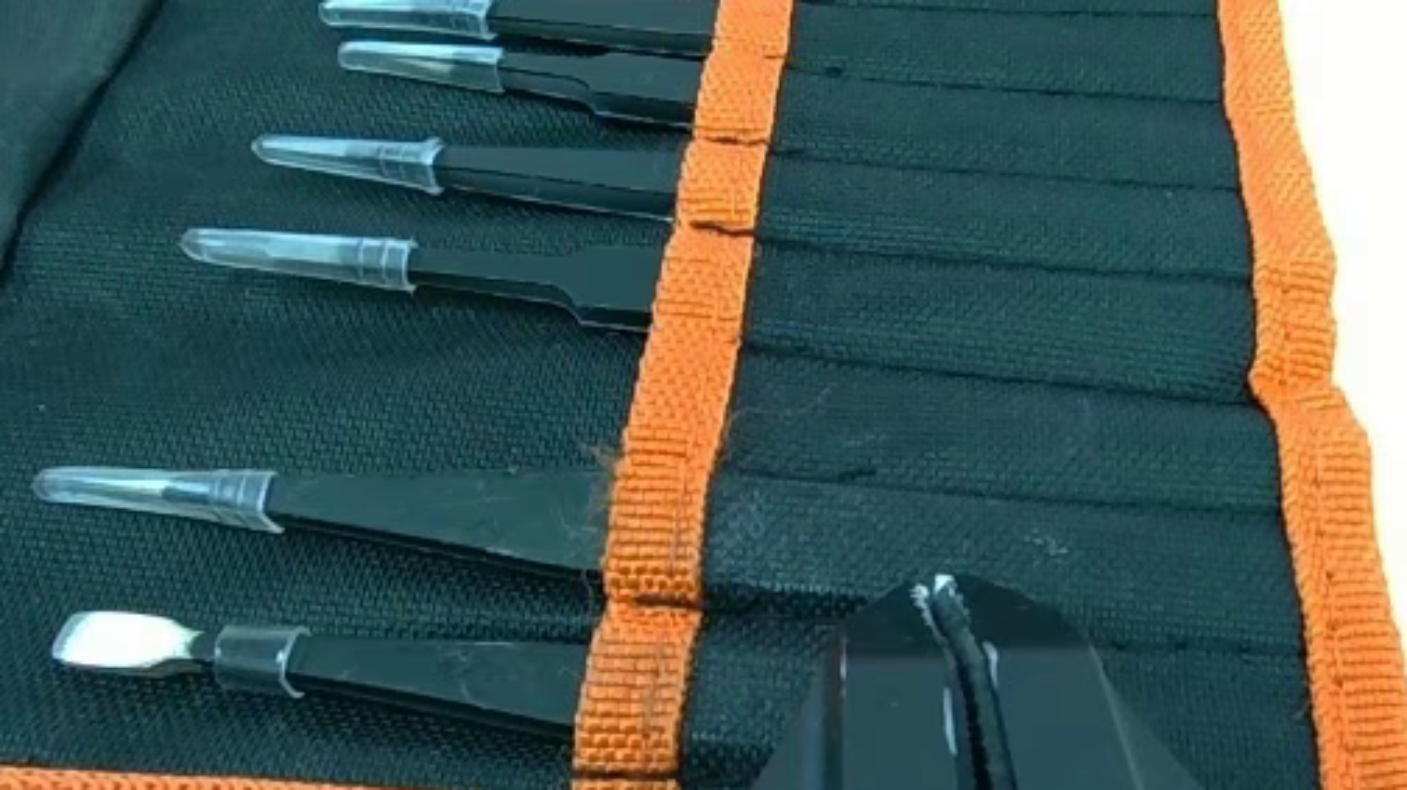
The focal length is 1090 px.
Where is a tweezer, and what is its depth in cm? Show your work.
Pixel: (604, 283)
Edge pixels: (265, 272), (655, 288)
Apparent size = sqrt((655 - 265)^2 + (288 - 272)^2) = 390 px
True size ≈ 4.7 cm
Depth = focal length * true size / apparent size = 1090 * 4.7 / 390 = 13.1 cm
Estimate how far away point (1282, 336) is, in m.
0.120
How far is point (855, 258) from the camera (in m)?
0.128
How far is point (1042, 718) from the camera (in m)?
0.073
